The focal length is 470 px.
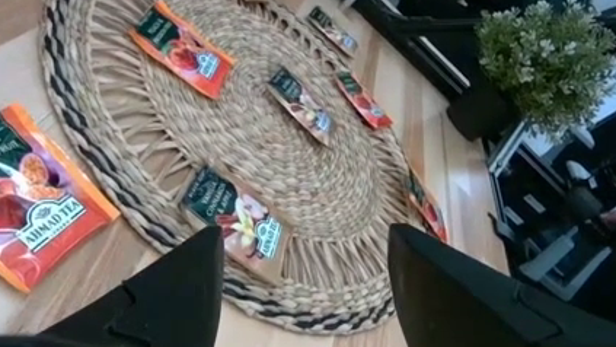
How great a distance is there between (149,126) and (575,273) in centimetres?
185.7

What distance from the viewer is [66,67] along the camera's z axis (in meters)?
0.260

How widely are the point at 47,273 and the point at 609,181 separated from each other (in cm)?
87.4

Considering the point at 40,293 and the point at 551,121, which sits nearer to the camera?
the point at 40,293

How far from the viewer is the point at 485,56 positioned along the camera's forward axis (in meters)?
0.649

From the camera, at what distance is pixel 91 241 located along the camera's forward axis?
0.216 metres

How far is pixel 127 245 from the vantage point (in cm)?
22.8

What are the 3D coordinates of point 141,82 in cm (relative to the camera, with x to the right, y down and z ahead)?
(-10.8, -5.9, 29.8)

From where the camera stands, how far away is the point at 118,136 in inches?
10.22

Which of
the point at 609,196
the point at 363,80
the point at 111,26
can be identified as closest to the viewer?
the point at 111,26

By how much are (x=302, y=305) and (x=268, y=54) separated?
0.241 m

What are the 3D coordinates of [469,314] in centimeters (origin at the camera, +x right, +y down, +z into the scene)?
(2.4, 2.1, 7.4)

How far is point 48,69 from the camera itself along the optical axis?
9.88 inches

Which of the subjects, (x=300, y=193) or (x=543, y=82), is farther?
(x=543, y=82)

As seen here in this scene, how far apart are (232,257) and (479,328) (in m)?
0.205

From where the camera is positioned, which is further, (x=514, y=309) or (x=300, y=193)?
(x=300, y=193)

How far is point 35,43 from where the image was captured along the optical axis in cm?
25.8

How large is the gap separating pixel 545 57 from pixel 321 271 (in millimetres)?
447

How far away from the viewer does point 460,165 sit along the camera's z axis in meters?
0.637

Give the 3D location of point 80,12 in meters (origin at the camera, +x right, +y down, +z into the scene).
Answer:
(-0.149, -0.105, 0.294)

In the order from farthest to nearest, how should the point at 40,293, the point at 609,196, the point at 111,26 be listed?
the point at 609,196
the point at 111,26
the point at 40,293

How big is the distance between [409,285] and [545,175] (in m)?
0.822

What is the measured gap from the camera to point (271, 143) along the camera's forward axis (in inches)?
14.06
